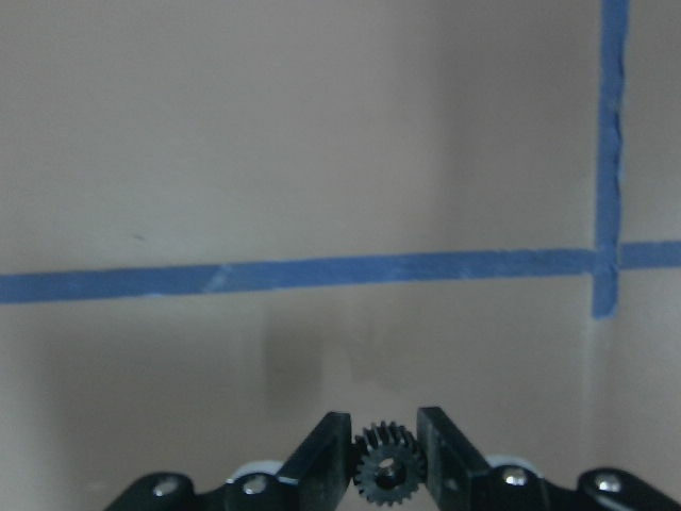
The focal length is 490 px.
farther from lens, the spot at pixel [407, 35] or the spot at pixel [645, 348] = spot at pixel [645, 348]
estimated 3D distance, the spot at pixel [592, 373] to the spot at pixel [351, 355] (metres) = 0.092
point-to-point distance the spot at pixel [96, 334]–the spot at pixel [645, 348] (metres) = 0.202
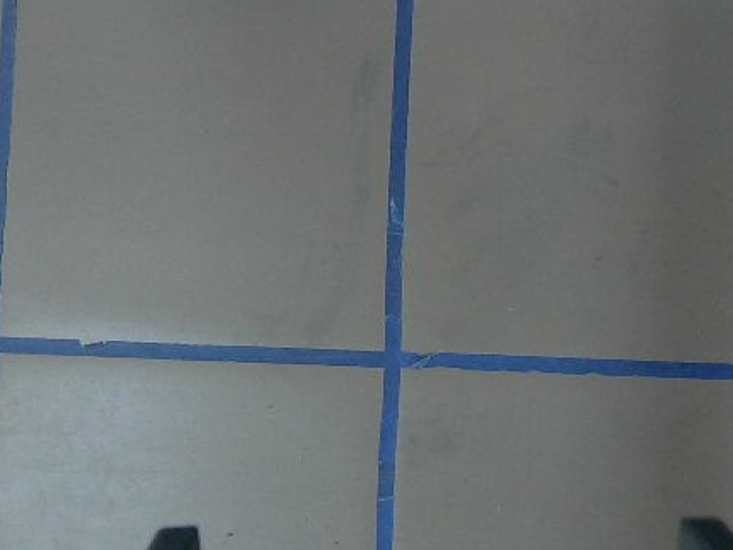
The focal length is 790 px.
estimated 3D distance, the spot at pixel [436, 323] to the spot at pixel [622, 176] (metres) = 0.146
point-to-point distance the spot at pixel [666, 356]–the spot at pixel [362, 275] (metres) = 0.192
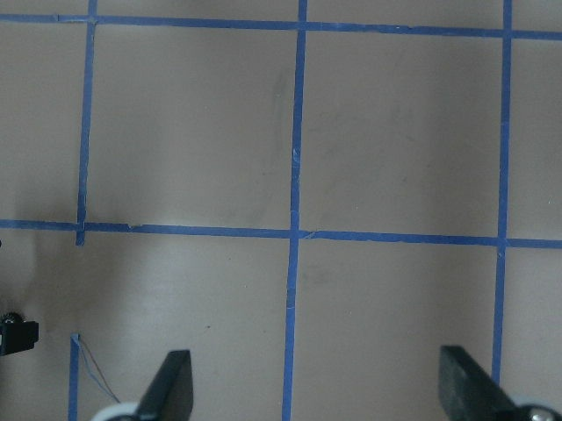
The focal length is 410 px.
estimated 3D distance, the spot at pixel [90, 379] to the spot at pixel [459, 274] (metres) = 0.444
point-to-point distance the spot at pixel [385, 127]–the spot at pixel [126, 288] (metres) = 0.352
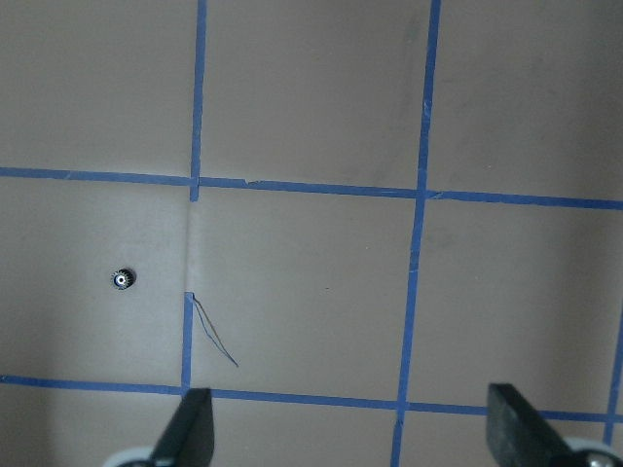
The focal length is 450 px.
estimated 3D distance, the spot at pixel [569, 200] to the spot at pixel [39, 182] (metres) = 0.581
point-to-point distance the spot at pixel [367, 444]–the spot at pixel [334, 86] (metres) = 0.404
